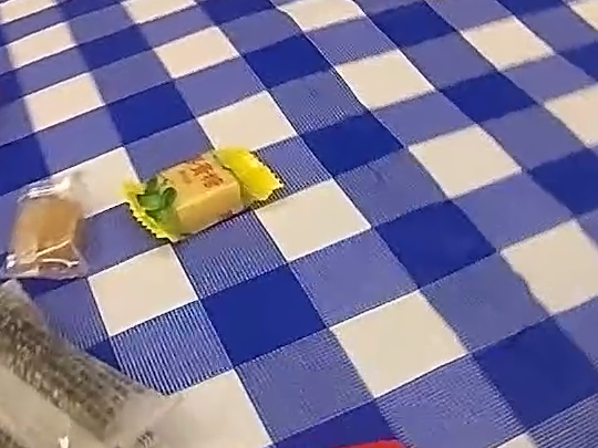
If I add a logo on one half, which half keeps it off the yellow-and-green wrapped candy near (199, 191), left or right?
Right
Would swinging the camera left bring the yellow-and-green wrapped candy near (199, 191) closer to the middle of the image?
Yes
